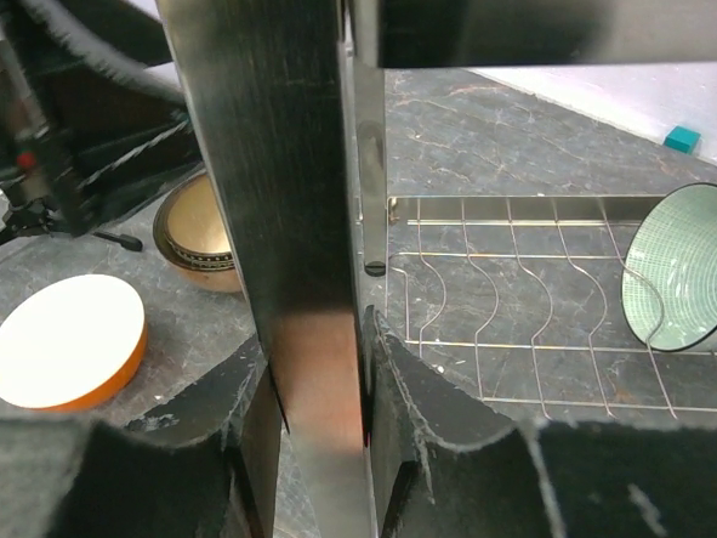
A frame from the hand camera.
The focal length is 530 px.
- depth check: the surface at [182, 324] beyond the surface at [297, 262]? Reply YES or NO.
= YES.
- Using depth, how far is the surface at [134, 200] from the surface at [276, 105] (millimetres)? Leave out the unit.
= 154
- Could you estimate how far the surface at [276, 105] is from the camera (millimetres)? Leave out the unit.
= 65
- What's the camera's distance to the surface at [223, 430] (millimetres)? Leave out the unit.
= 68
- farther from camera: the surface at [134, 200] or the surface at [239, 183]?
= surface at [134, 200]
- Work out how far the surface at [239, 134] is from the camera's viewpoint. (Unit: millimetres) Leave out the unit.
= 68
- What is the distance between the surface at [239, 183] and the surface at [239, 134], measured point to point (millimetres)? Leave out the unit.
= 8
